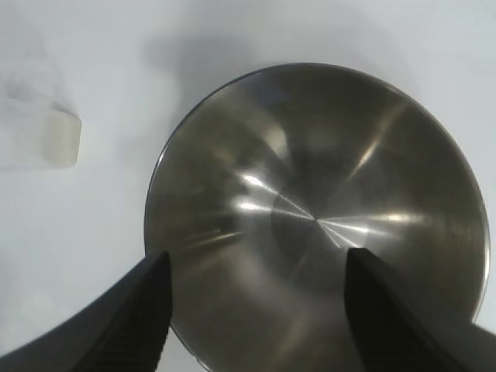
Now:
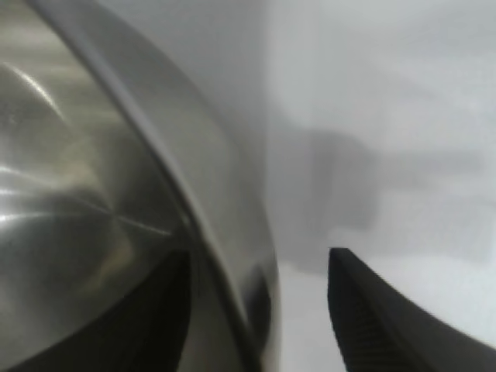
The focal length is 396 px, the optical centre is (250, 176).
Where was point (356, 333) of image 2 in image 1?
on the gripper
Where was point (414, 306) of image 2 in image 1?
on the gripper
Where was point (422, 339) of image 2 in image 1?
on the gripper
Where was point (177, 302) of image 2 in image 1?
on the gripper
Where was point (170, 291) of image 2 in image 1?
on the gripper
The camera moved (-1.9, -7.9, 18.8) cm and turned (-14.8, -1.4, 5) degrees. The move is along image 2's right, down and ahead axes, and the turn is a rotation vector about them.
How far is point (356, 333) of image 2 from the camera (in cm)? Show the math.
Match in image 1: it moves with the camera, so can't triangulate
Depth by eye ≈ 9.5 cm
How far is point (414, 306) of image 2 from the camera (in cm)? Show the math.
Match in image 1: it moves with the camera, so can't triangulate
Depth by eye ≈ 8.5 cm
